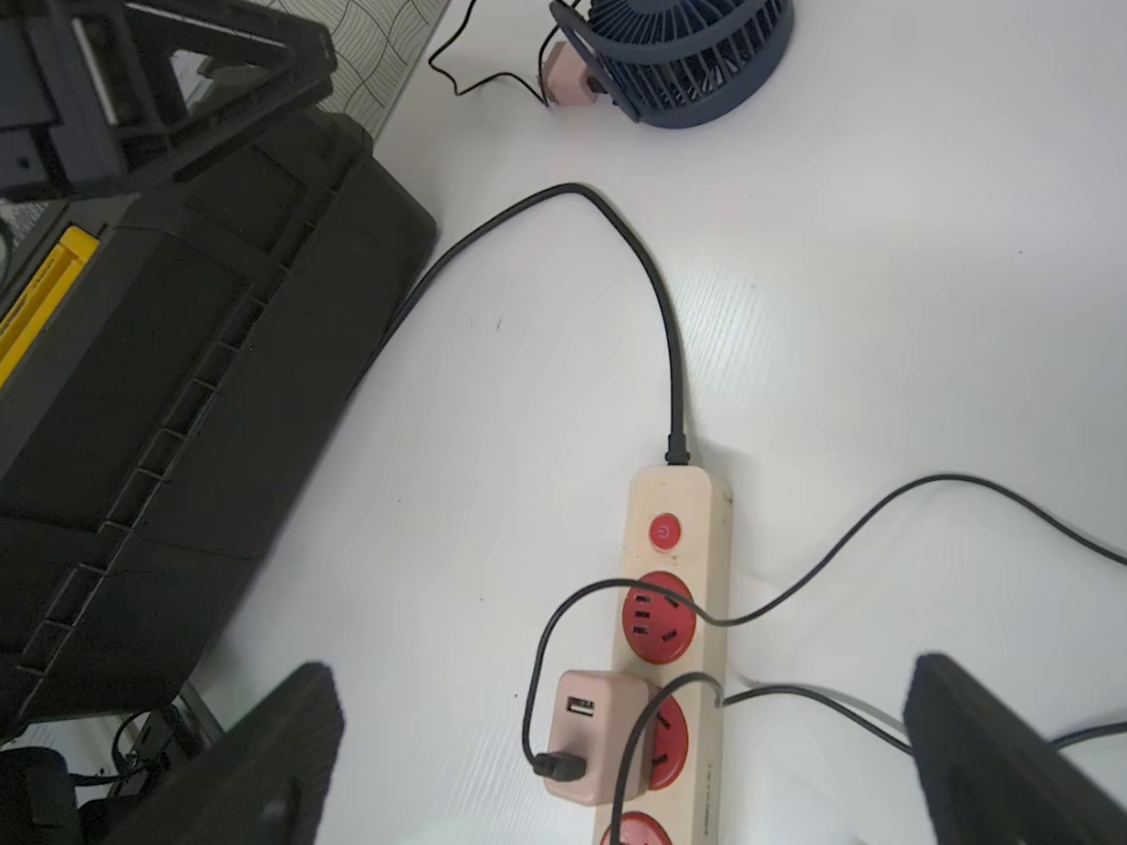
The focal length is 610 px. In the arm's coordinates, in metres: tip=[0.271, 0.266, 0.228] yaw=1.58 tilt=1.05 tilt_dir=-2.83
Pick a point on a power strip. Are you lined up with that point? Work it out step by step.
Power strip: at (677, 503)
Where the gripper would land, going straight down: (855, 712)
Error right in the image ≈ -0.066 m
Error up in the image ≈ 0.085 m
Image right, in the arm's axes = (cos(yaw), sin(yaw)) = (cos(1.58), sin(1.58)) = (-0.009, 1.000)
Image up, in the arm's axes = (-sin(yaw), cos(yaw)) = (-1.000, -0.009)
Move = error right × image right + error up × image up = -0.066 × (-0.009, 1.000) + 0.085 × (-1.000, -0.009) = (-0.084, -0.067) m
Target = tip + move = (0.271, 0.266) + (-0.084, -0.067) = (0.187, 0.199) m
Distance to move = √((-0.084)² + (-0.067)²) = 0.107 m
Lined up (within 0.02 m)? 0.107 ≥ 0.02, so no
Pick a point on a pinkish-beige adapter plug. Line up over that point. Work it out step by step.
Pinkish-beige adapter plug: at (599, 701)
Where the gripper would land, going straight down: (855, 712)
Error right in the image ≈ -0.085 m
Error up in the image ≈ 0.003 m
Image right, in the arm's axes = (cos(yaw), sin(yaw)) = (cos(1.58), sin(1.58)) = (-0.009, 1.000)
Image up, in the arm's axes = (-sin(yaw), cos(yaw)) = (-1.000, -0.009)
Move = error right × image right + error up × image up = -0.085 × (-0.009, 1.000) + 0.003 × (-1.000, -0.009) = (-0.002, -0.085) m
Target = tip + move = (0.271, 0.266) + (-0.002, -0.085) = (0.269, 0.181) m
Distance to move = √((-0.002)² + (-0.085)²) = 0.085 m
Already lined up (within 0.02 m)? 0.085 ≥ 0.02, so no
